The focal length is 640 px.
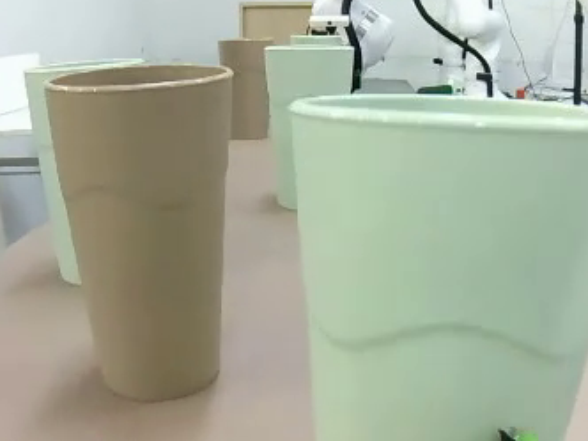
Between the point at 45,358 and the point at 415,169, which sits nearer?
the point at 415,169

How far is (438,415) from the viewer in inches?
5.21

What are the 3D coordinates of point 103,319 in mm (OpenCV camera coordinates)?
(-91, 47, 296)

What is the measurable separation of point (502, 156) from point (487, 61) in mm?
2198

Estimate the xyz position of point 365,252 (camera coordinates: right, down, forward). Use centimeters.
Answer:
(1.4, 0.6, 12.7)

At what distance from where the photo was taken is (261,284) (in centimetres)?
46.5

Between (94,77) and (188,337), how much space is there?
14.2 centimetres

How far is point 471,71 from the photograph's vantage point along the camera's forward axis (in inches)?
88.80

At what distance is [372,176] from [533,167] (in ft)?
0.099

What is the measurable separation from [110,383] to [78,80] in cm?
15.7

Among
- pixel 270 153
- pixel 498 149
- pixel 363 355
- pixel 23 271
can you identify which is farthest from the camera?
pixel 270 153

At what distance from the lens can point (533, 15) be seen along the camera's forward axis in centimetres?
341.5

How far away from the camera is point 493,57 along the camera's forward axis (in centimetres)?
214.1

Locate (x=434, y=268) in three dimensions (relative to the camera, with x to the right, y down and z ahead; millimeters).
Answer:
(27, 9, 121)

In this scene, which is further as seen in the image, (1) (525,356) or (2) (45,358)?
(2) (45,358)

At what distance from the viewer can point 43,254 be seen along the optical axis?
52.8cm

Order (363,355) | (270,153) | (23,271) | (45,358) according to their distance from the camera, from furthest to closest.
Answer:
(270,153)
(23,271)
(45,358)
(363,355)

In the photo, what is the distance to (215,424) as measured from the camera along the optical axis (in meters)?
0.297

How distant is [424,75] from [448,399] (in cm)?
344.9

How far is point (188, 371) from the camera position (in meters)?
0.317

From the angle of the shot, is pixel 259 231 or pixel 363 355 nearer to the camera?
pixel 363 355

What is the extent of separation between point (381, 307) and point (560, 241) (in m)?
0.038

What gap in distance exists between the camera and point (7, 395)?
313 mm
